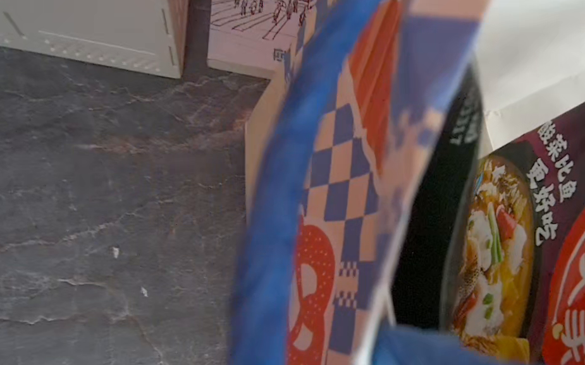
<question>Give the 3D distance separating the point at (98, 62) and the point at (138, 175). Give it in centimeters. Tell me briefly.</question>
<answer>distance from the point at (98, 62) to the point at (138, 175) is roughly 7.2 centimeters</answer>
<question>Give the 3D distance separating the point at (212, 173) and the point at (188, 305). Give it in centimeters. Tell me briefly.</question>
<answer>distance from the point at (212, 173) to the point at (188, 305) is roughly 8.4 centimeters</answer>
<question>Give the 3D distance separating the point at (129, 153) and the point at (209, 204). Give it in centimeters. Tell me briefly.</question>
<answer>distance from the point at (129, 153) to the point at (209, 204) is roughly 5.6 centimeters</answer>
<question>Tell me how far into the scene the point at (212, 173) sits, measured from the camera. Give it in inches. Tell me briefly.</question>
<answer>From the viewpoint of this photo, the point at (212, 173) is 12.4 inches away.</answer>
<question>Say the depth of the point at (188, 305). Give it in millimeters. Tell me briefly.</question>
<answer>The point at (188, 305) appears at a camera distance of 293 millimeters.</answer>
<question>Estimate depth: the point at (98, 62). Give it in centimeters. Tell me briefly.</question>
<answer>The camera sees the point at (98, 62) at a depth of 31.9 centimeters.</answer>
